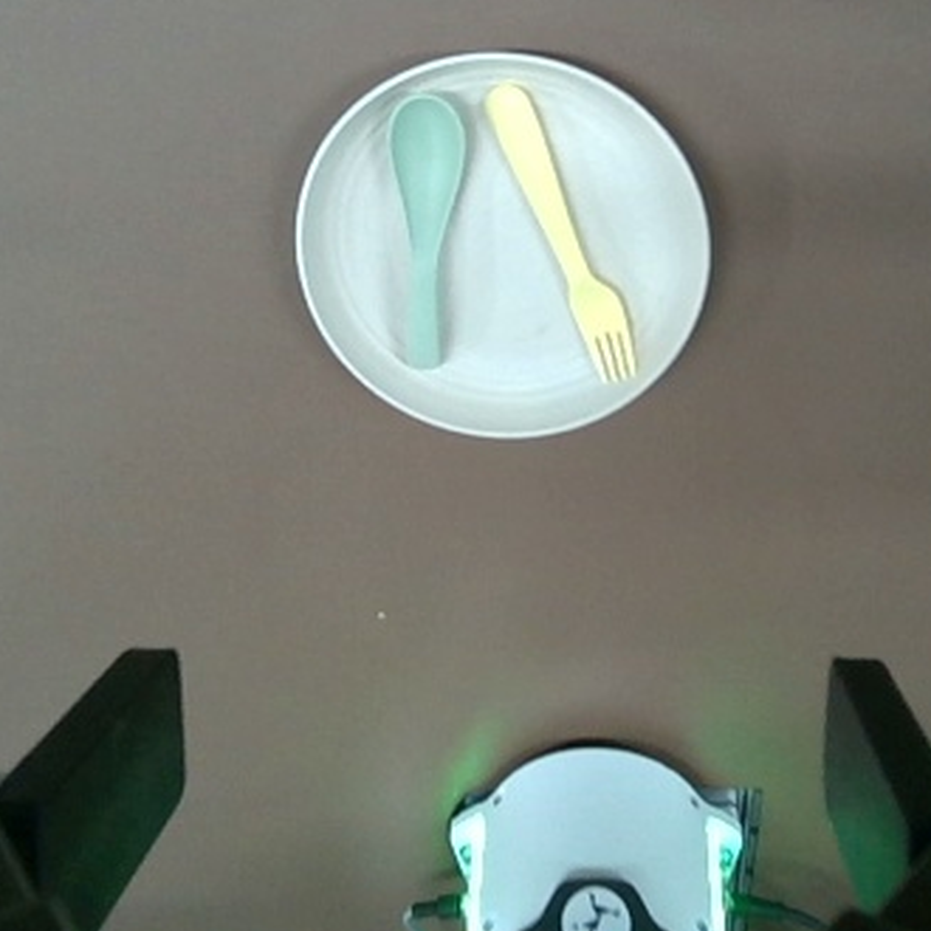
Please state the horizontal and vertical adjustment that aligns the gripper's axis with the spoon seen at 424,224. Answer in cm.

It's 6cm to the left and 7cm up.

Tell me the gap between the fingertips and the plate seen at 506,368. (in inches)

That's about 16in.

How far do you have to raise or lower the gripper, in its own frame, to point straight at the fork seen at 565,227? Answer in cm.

It's 7cm up in the gripper's frame.

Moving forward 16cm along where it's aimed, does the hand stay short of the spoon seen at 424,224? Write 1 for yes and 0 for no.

1

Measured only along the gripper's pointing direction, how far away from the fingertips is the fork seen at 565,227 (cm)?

Approximately 38cm.

